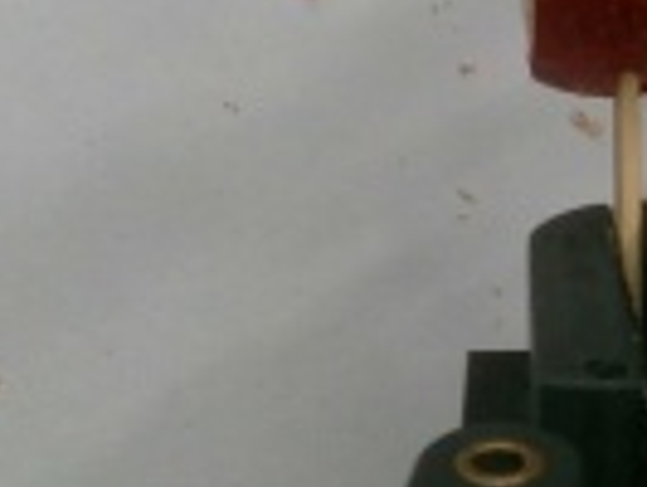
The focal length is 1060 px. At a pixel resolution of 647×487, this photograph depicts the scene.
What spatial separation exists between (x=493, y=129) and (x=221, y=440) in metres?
0.064

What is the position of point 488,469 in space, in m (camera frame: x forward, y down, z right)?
(0.073, 0.016, 0.012)

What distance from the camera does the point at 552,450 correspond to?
71mm

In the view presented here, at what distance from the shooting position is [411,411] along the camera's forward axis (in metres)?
0.139

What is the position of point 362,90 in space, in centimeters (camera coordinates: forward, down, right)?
(17.1, -2.5, 0.7)

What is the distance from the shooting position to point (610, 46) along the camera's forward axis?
0.304 ft

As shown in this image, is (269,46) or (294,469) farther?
(269,46)

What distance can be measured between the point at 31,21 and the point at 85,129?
0.026m

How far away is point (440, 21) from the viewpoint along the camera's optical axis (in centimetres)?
17.9

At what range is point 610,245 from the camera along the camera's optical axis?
0.095m

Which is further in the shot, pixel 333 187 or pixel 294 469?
pixel 333 187

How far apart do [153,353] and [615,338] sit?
0.259 ft

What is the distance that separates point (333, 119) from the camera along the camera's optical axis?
16.8 centimetres

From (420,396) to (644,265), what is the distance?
5.3cm

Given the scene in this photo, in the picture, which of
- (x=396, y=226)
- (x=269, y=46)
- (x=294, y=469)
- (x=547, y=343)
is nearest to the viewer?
(x=547, y=343)

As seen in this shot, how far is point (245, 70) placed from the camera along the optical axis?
0.174m

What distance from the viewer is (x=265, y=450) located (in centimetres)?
13.7

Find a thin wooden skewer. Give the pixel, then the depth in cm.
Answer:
[629,163], 9.6 cm
